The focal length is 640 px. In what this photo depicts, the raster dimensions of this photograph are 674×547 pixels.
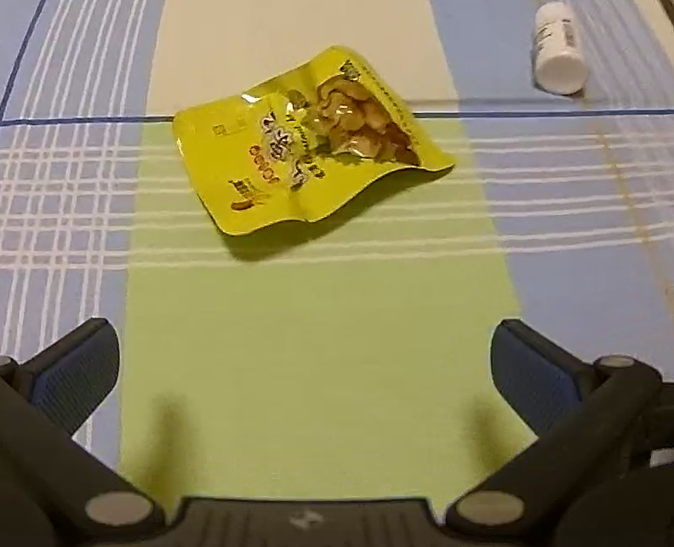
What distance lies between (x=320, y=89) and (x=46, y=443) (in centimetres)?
22.3

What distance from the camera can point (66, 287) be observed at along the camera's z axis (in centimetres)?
22.6

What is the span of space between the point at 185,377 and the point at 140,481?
0.04m

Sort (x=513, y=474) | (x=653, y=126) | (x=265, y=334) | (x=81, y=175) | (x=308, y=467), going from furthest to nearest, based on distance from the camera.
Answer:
(x=653, y=126), (x=81, y=175), (x=265, y=334), (x=308, y=467), (x=513, y=474)

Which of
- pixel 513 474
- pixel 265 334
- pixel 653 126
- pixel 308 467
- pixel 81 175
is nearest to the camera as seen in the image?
pixel 513 474

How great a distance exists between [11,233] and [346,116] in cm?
14.8

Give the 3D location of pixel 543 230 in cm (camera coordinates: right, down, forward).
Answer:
(8.7, -1.7, 25.9)

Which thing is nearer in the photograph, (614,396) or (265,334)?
(614,396)

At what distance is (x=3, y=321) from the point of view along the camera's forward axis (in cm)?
21.5

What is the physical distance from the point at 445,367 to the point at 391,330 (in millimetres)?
24

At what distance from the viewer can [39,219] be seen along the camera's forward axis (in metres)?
0.24

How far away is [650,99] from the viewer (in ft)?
1.01

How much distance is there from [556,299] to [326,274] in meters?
0.09

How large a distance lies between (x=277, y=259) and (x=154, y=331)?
2.14 inches

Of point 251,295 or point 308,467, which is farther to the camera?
point 251,295

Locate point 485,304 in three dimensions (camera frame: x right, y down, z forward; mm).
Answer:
(57, 13, 239)

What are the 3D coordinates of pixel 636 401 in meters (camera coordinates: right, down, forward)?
(0.045, 0.021, 0.087)

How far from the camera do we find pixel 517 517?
0.211 ft

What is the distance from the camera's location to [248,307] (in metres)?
0.23

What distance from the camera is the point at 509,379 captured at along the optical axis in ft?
0.44

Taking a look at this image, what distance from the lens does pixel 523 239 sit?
0.26 m

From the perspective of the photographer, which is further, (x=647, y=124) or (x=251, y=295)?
(x=647, y=124)

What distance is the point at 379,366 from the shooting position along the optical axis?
0.22m
